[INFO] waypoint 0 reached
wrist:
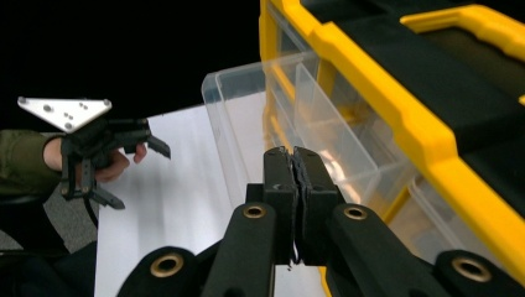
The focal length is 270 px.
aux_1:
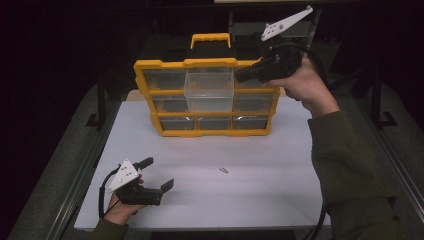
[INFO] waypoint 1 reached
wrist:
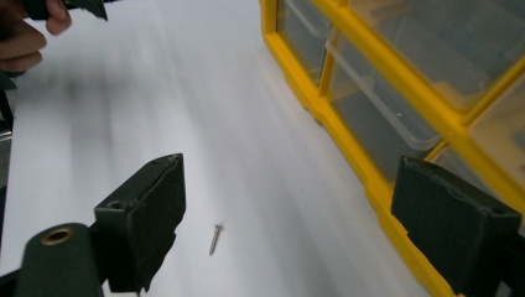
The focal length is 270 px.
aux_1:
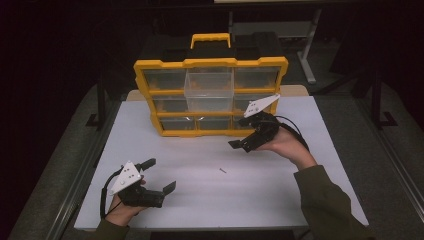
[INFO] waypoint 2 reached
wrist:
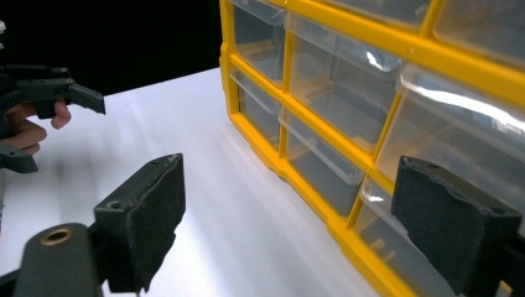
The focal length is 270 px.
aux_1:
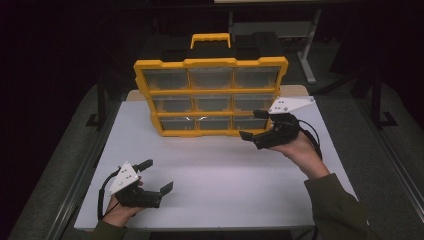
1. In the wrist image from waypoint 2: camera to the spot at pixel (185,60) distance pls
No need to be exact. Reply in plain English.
That's 96 cm.
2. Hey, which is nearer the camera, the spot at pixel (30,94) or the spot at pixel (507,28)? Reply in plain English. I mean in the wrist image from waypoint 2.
The nearer one is the spot at pixel (507,28).
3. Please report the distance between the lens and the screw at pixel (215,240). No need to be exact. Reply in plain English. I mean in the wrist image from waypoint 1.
23 cm.
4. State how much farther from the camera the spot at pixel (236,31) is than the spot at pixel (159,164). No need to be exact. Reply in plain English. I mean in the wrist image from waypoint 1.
By about 30 cm.
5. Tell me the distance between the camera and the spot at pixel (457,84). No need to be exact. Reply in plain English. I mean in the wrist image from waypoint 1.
I'd say 14 cm.
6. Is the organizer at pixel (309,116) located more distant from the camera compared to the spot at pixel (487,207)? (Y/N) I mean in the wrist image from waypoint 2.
Y
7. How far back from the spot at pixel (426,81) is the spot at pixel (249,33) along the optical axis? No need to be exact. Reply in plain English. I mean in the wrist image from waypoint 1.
Looks like 23 cm.
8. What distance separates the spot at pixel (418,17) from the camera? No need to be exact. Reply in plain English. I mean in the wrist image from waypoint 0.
It's about 21 cm away.
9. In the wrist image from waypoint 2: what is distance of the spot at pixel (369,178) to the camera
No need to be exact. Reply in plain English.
21 cm.
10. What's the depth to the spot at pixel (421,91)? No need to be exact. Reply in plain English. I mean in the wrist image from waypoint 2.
About 15 cm from the camera.
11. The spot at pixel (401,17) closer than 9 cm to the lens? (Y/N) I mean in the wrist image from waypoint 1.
N
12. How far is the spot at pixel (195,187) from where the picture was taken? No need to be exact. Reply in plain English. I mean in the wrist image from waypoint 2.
35 cm, roughly.
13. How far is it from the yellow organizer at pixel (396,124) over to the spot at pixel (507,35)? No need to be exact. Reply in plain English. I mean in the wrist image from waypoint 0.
It comes to 14 cm.
